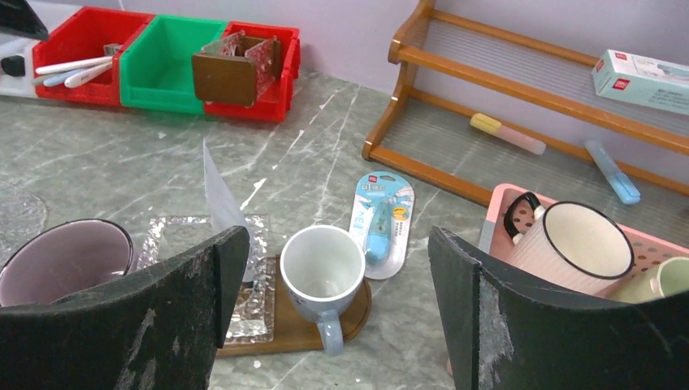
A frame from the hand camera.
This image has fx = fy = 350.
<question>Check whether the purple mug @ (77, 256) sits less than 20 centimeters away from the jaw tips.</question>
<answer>no</answer>
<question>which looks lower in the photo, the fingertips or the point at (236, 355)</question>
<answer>the point at (236, 355)</answer>
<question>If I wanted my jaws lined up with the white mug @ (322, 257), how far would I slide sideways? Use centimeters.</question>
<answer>2.1 centimeters left</answer>
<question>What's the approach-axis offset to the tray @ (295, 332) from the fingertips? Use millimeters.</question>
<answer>31 millimeters</answer>
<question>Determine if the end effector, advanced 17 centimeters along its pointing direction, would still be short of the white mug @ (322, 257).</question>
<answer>no</answer>
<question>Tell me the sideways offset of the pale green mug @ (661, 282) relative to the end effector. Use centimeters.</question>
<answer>31.8 centimeters right</answer>
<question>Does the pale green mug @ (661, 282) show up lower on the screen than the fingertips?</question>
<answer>yes</answer>
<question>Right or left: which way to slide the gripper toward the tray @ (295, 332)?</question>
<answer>left</answer>
